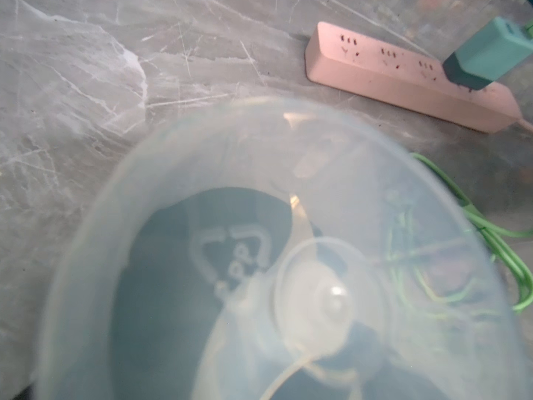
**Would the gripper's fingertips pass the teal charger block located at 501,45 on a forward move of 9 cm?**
No.

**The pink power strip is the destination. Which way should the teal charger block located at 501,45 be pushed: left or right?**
Left.

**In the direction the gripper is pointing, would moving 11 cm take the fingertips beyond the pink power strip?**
No.

